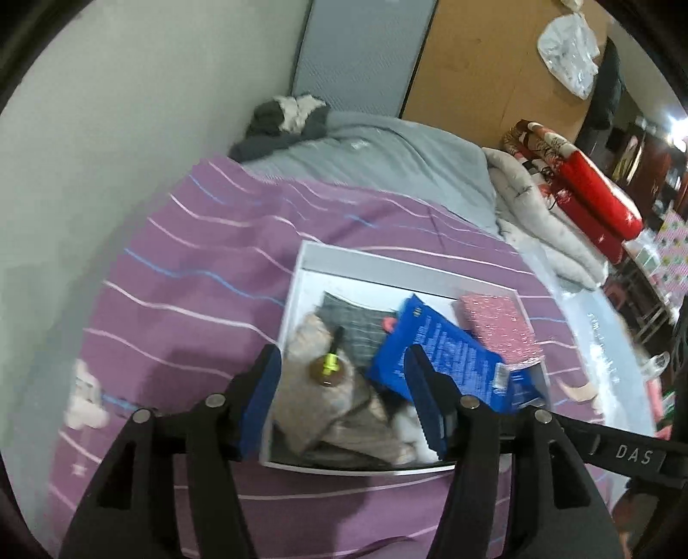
| point 381,365 vs point 454,327 nearer | point 381,365 |
| measured depth of the yellow-green tag located at 326,370 | 16.0 centimeters |
| camera-to-point 514,297 distance | 28.1 centimeters |
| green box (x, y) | no green box in view |
